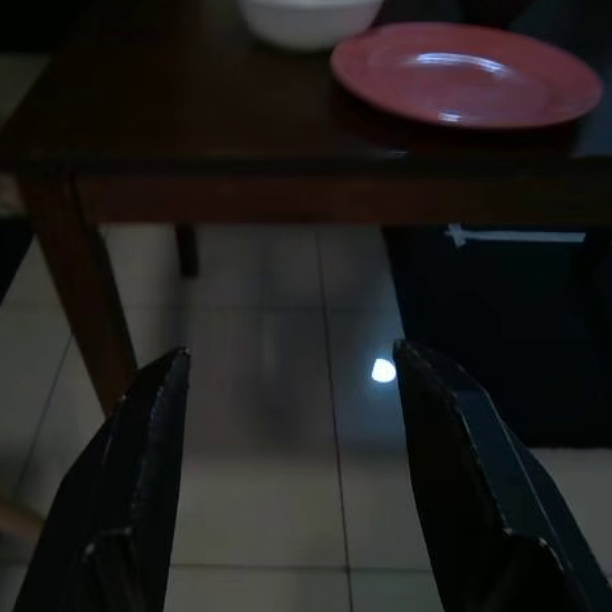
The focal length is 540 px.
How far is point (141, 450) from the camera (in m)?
0.077
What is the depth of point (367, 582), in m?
0.766
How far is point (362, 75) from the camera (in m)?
0.433
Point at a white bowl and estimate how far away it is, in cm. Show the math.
Position in the image: (281, 17)
Edge pixels: (243, 15), (375, 15)
Apparent size = 375 - 243 = 132 px
Real size ≈ 11.5 cm
Depth = focal length * real size / apparent size = 540 * 11.5 / 132 = 47.0 cm
